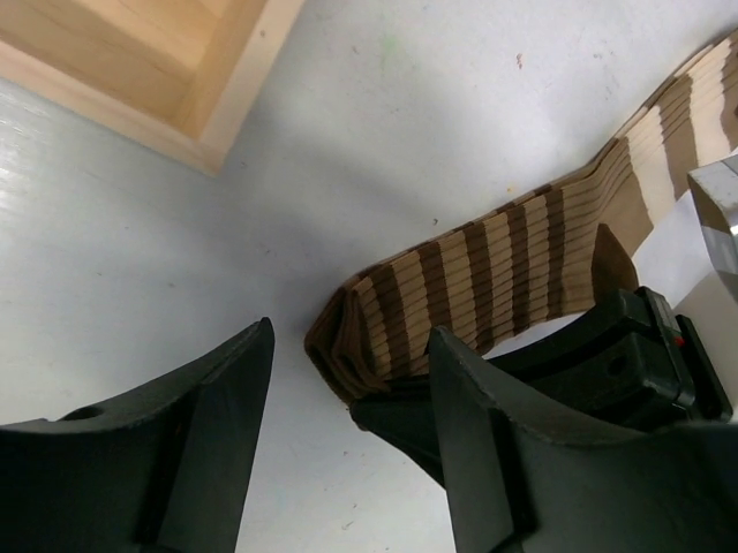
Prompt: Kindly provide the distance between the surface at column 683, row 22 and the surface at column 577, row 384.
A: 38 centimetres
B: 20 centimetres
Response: B

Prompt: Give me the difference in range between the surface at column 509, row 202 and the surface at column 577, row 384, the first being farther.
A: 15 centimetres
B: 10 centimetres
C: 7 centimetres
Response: C

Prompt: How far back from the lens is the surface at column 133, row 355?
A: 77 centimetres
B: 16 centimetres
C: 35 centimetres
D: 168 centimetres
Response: B

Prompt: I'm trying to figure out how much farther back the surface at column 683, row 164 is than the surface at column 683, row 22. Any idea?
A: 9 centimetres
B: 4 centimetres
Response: B

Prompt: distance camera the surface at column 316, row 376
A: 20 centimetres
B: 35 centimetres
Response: A

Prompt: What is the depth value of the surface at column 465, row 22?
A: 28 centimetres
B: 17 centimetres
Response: B

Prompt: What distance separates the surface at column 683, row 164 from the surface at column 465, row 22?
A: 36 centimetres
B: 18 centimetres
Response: B

